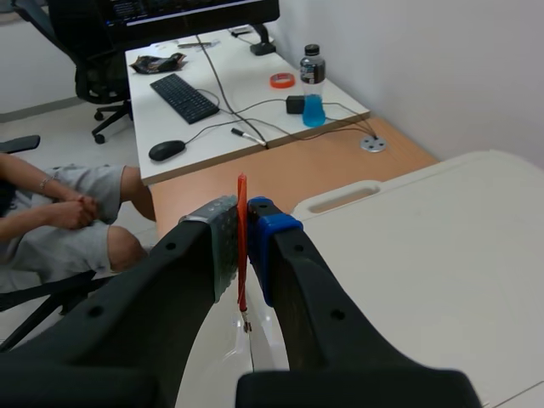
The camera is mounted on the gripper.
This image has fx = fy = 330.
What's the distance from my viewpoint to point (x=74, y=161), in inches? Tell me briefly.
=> The estimated depth of point (x=74, y=161) from the camera is 88.7 inches.
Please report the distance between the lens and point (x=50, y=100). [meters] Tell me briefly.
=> The distance from the camera to point (x=50, y=100) is 2.763 meters.
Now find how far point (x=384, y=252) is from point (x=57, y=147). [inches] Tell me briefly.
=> Point (x=57, y=147) and point (x=384, y=252) are 105.9 inches apart.
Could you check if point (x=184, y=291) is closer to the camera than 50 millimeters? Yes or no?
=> No
